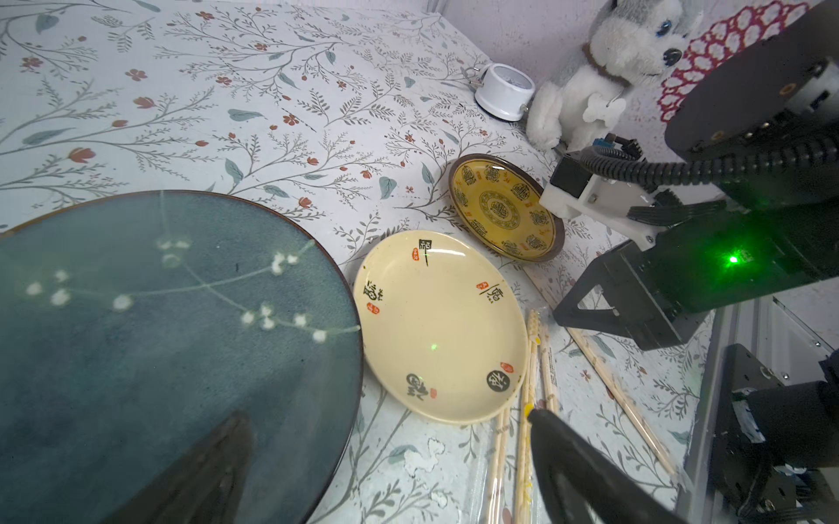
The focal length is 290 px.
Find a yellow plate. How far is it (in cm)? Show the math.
Position in the image: (444, 330)
Edges: (424, 231), (461, 423)
Apparent size = √((461 − 424)² + (423 − 231)²) = 196 px
Physical size ≈ 14.6 cm
Depth = focal length × physical size / apparent size = 290 × 14.6 / 196 = 21.6 cm
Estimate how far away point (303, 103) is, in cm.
33.4
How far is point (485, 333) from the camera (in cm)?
24.4
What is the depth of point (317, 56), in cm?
39.3
